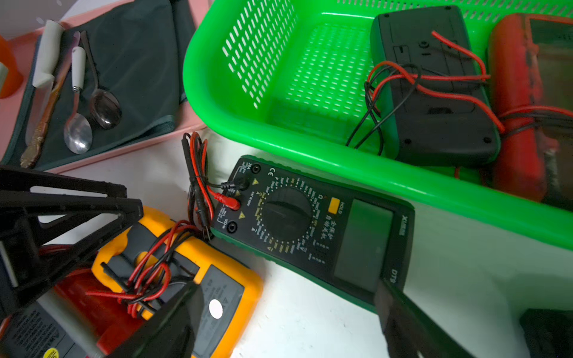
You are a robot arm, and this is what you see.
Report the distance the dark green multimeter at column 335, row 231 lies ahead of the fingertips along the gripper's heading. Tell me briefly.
2.7 in ahead.
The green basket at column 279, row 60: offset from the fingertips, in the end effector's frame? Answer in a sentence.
Go 0.4 in to the left, 3.8 in up and 8.0 in forward.
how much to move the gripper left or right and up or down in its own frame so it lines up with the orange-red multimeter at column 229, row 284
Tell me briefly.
Go 1.8 in to the left and 2.0 in down.
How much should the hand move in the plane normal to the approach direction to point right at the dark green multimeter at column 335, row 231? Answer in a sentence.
Move the gripper 1.5 in to the right and 1.0 in down.
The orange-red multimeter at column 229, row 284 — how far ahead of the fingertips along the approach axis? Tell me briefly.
1.7 in along the approach axis.
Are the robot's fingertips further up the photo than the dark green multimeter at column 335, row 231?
No.
